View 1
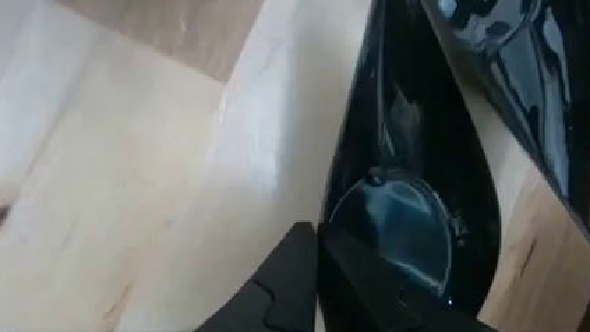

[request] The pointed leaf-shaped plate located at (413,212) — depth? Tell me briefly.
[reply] Roughly 11cm.
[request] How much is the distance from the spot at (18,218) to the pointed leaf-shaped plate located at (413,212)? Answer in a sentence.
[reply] My estimate is 9cm.
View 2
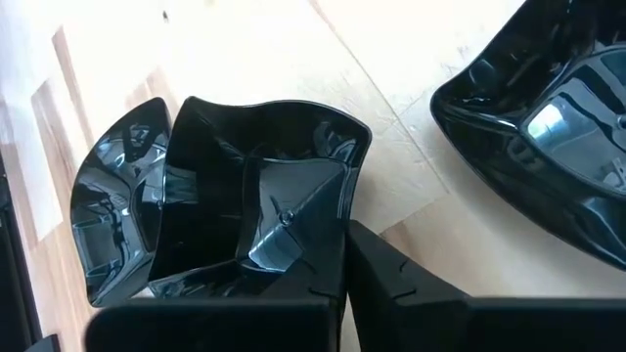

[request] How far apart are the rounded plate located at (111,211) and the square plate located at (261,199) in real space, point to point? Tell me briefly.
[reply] Best guess: 8cm.
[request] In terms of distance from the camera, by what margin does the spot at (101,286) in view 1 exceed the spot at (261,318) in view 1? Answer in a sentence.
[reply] That's about 4cm.
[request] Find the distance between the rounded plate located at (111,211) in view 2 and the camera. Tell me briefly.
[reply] Depth: 16cm.
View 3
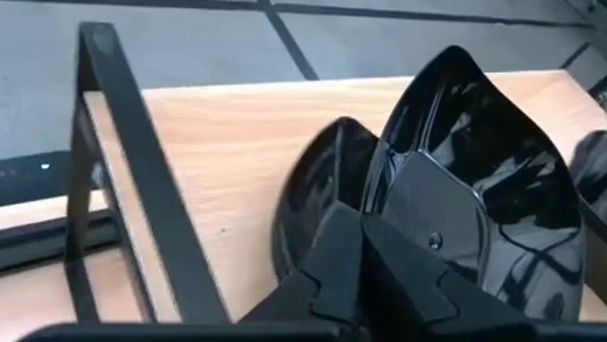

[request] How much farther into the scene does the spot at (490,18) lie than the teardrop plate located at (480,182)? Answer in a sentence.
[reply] The spot at (490,18) is 299cm farther back.
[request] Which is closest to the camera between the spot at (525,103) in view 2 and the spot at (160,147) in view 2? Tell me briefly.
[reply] Closer: the spot at (525,103) in view 2
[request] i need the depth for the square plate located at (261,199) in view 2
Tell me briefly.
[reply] Roughly 13cm from the viewpoint.
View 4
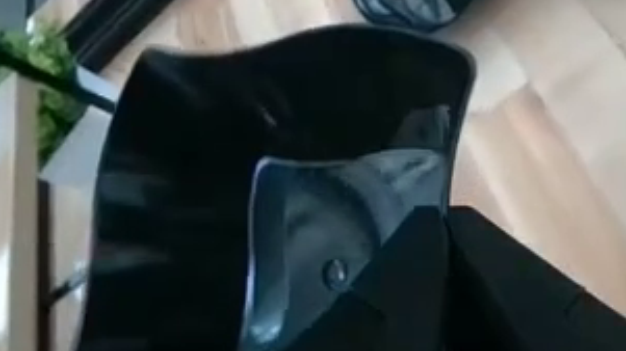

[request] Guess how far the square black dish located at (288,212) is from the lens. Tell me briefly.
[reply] 14cm from the camera.
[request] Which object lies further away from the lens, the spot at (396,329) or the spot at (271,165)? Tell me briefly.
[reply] Probably the spot at (271,165).
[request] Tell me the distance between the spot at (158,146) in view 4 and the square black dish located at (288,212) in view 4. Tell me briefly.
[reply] Just about 3cm.
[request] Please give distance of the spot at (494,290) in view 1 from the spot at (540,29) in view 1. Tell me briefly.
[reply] roughly 7cm
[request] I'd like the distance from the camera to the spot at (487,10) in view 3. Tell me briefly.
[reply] Depth: 317cm.
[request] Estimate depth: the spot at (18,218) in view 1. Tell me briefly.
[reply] About 10cm.
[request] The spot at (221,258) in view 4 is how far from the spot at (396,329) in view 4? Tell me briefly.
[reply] About 9cm apart.
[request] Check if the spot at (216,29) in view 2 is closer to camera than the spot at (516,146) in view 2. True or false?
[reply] false
